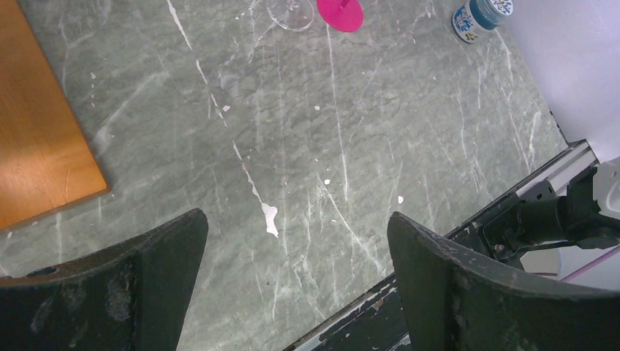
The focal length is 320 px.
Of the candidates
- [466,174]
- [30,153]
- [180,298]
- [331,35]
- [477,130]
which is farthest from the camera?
[477,130]

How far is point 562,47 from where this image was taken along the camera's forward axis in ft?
1.96

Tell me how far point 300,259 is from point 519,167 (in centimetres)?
42.0

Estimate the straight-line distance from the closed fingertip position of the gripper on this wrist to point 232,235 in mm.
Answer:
187

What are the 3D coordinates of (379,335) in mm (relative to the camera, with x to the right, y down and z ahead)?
(80, 177, 353)

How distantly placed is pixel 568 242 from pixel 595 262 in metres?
0.19

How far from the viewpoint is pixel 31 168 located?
0.25 meters

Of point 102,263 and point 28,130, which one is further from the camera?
point 28,130

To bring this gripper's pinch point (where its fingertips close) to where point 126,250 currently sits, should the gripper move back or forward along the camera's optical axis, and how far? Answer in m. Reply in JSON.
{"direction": "back", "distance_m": 0.057}

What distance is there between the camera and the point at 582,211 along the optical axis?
0.38m

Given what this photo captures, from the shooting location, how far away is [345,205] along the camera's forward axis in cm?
37.7

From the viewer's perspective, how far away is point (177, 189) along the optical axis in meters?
0.31

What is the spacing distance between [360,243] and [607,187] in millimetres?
285

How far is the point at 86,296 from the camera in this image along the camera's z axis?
6.9 cm

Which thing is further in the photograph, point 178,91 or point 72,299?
point 178,91

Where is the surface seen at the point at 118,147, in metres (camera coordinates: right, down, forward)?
(-0.181, -0.029, 0.296)

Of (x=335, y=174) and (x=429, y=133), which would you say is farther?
(x=429, y=133)

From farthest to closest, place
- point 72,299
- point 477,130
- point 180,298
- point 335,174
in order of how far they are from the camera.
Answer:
point 477,130 → point 335,174 → point 180,298 → point 72,299

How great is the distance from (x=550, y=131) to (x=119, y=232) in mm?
706

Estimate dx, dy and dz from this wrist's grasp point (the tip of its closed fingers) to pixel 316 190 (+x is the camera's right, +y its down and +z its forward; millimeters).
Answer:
(15, -3, 217)

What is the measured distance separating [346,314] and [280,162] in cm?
18.3

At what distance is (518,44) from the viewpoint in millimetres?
649

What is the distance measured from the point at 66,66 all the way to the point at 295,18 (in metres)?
0.26

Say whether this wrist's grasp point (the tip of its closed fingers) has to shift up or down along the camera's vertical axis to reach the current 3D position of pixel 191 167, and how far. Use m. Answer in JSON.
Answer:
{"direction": "up", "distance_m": 0.027}

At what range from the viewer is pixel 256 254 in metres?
0.32

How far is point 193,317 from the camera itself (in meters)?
0.29

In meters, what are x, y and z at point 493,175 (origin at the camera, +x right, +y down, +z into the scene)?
(0.291, -0.004, 0.493)
